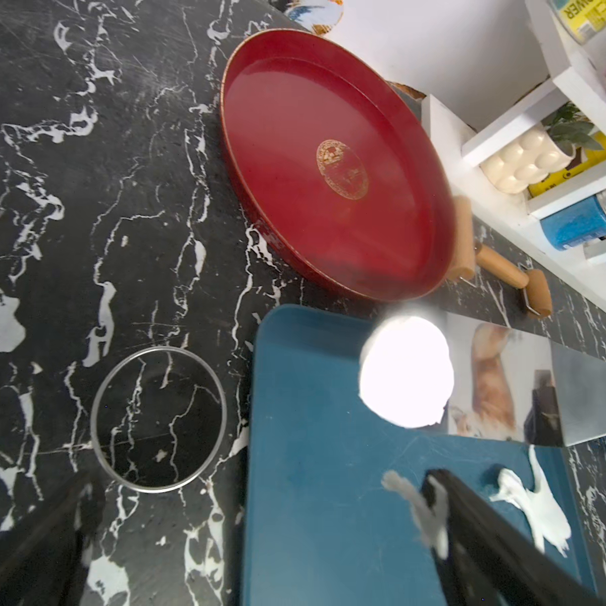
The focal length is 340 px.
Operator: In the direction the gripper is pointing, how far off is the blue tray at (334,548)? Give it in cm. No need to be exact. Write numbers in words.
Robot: seven centimetres
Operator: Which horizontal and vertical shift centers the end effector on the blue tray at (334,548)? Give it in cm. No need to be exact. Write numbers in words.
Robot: right: five centimetres / down: sixteen centimetres
